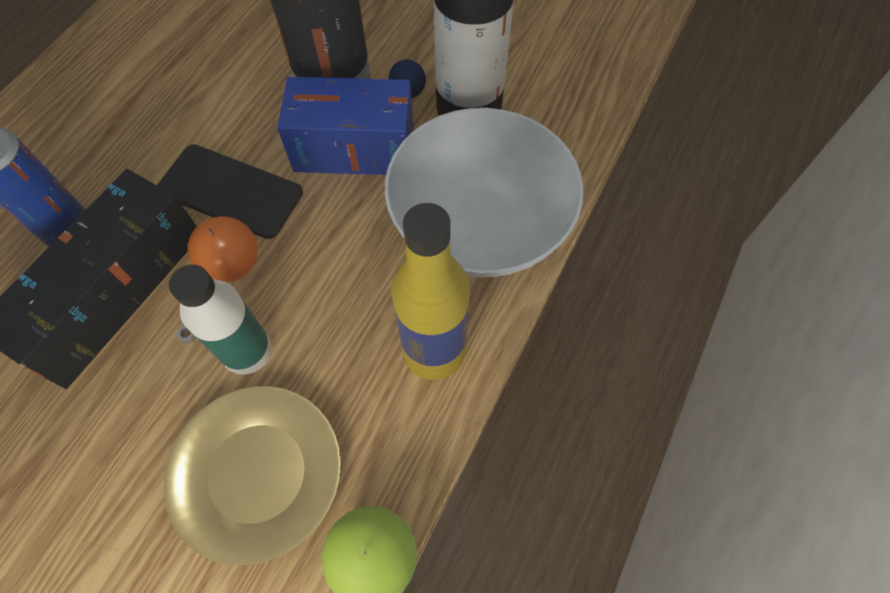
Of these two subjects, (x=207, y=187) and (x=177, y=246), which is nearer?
(x=177, y=246)

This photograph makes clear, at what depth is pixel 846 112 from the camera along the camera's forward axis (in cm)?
157.5

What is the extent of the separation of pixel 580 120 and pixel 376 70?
249 millimetres

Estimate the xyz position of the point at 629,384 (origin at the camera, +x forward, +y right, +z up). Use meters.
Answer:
(1.282, 0.373, -0.177)

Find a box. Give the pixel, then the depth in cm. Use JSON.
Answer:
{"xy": [344, 123], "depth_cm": 63.0}

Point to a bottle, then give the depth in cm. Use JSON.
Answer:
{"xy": [220, 320], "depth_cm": 50.0}

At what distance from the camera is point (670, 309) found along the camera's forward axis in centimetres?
135.1

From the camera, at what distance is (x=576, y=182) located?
24.17 inches

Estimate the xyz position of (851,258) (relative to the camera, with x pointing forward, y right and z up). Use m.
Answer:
(0.753, 0.483, 0.045)

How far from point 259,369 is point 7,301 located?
22.0 cm

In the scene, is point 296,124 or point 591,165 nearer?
point 296,124

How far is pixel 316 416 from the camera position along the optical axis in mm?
566

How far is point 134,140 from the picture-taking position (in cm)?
71.6

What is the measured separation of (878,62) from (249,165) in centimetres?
170.7

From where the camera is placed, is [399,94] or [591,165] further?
[591,165]

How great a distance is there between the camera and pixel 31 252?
2.150ft

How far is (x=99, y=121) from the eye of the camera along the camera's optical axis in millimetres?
727

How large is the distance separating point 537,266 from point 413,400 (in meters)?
0.19

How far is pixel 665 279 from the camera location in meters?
1.38
